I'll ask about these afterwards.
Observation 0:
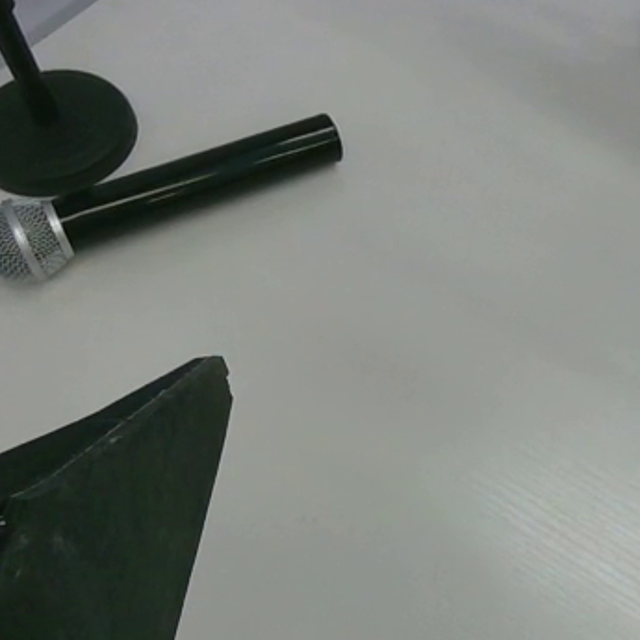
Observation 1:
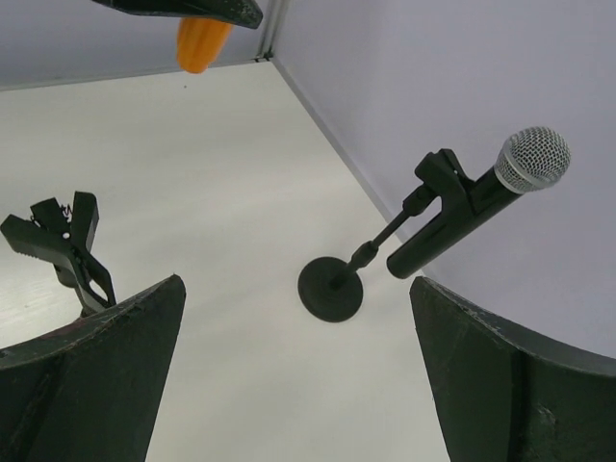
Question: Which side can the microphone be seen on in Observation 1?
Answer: right

